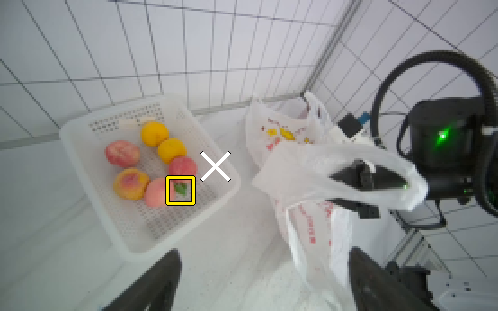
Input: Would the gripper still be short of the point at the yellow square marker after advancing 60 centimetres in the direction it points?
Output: no
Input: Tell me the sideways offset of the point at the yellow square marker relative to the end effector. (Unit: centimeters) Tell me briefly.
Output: For the point at the yellow square marker: 19 centimetres to the left.
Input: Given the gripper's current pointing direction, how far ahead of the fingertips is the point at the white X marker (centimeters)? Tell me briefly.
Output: 36 centimetres ahead.
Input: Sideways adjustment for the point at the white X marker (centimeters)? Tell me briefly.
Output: About 12 centimetres to the left.
